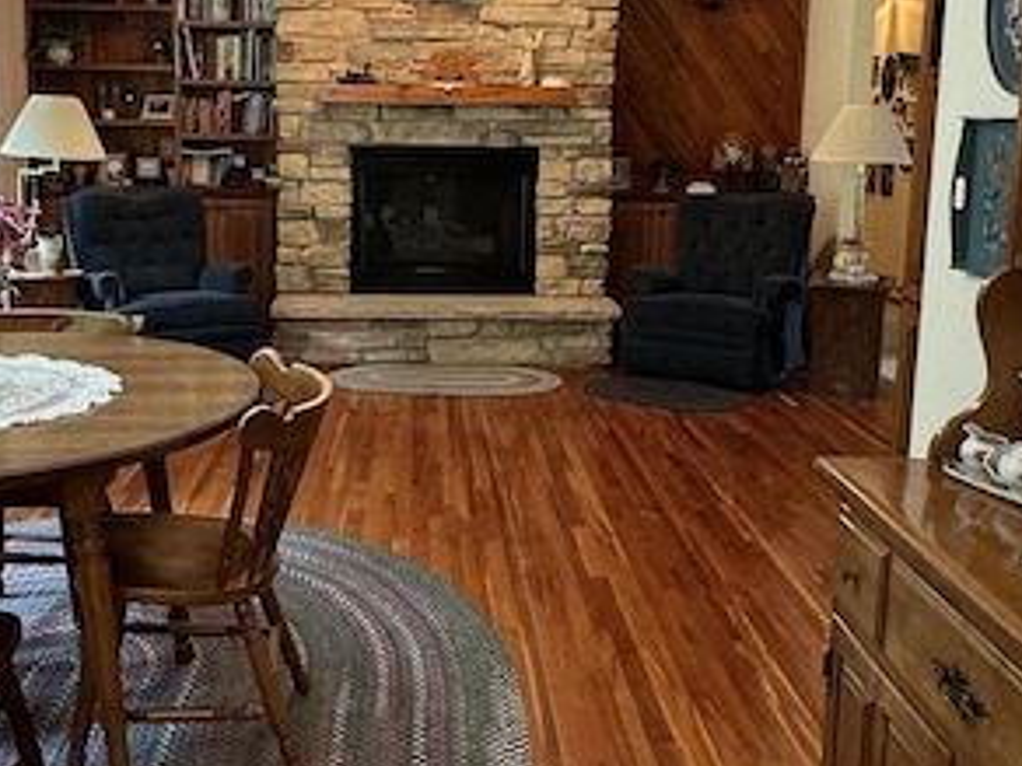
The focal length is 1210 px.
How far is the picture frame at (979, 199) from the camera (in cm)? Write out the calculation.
Edge pixels: (988, 117), (973, 279)
True span ≈ 28.9 cm
Span in the image = sqrt((988 - 973)^2 + (279 - 117)^2) = 163 px
Depth = focal length * true span / span in the image = 1210 * 28.9 / 163 = 214.5 cm
